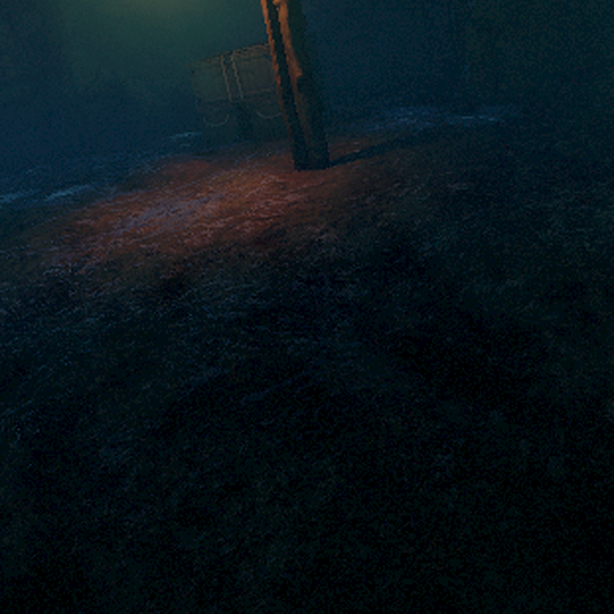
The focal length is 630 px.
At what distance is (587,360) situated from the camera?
4.01 meters

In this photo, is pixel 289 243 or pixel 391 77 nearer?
pixel 289 243

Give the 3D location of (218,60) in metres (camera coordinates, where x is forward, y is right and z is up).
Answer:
(12.20, -1.78, 4.87)

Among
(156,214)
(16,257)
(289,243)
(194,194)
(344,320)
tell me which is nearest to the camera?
(344,320)

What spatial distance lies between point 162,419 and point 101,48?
46.2 ft

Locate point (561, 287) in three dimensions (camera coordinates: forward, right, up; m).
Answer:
(4.81, 1.86, 0.15)

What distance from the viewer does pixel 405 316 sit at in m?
5.00

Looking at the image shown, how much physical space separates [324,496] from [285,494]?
0.71 feet

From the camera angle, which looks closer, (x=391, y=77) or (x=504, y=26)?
(x=504, y=26)

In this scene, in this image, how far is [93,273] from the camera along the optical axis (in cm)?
722

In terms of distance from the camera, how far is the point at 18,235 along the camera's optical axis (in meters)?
9.08

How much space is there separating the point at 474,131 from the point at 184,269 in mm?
5238

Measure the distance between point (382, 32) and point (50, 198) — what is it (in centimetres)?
820

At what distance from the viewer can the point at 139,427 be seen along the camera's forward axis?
4.21 m

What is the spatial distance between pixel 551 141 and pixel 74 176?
9.34 meters

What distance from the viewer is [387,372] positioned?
4.33 meters

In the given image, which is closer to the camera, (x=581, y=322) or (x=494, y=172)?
(x=581, y=322)

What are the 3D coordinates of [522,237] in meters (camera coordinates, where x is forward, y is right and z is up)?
(5.62, 1.85, 0.61)

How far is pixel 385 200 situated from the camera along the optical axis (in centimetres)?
758

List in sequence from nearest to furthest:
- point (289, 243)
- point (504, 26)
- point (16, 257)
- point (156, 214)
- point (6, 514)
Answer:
point (6, 514) → point (289, 243) → point (16, 257) → point (156, 214) → point (504, 26)

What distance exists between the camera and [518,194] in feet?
22.3

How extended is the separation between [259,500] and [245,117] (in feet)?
35.7

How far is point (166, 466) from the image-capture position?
3795 mm
